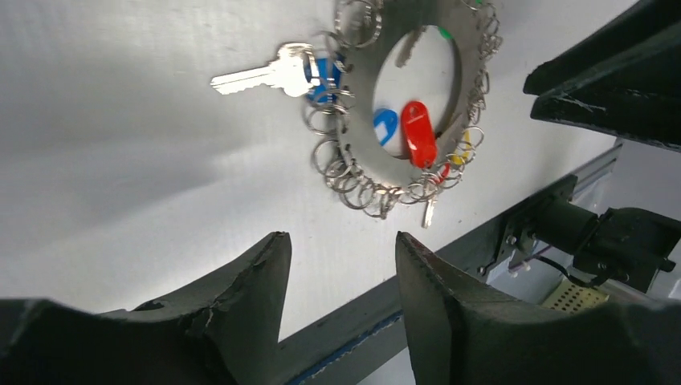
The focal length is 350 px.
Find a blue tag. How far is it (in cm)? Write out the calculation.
Position in the image: (386, 120)
Endpoints: (385, 108), (385, 143)
Size in pixels = 143 - 108 = 35 px
Real size ≈ 2.4 cm
Depth = focal length * real size / size in pixels = 350 * 2.4 / 35 = 24.0 cm
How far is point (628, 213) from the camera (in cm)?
40.5
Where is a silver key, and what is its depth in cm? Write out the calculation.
Position in the image: (414, 35)
Endpoints: (397, 66), (419, 27)
Size in pixels = sqrt((419 - 397)^2 + (66 - 27)^2) = 45 px
Real size ≈ 2.9 cm
Depth = focal length * real size / size in pixels = 350 * 2.9 / 45 = 22.6 cm
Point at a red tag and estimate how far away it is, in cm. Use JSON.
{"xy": [417, 128], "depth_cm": 24.9}
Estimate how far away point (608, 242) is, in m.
0.391
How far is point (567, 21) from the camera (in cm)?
34.2
